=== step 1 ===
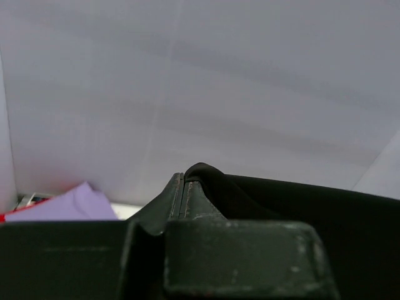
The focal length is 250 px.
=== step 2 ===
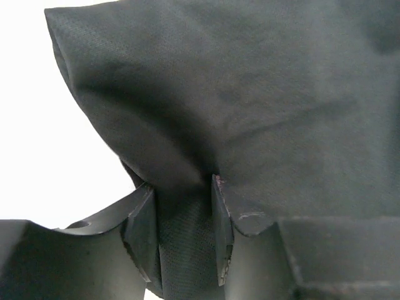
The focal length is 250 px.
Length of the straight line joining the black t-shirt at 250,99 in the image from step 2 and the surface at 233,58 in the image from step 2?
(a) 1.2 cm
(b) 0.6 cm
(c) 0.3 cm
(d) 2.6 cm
(d)

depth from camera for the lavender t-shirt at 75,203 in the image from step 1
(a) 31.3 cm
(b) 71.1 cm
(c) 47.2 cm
(b)

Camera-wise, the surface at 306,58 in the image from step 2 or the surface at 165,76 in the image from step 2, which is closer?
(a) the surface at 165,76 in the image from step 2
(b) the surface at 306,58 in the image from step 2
(a)

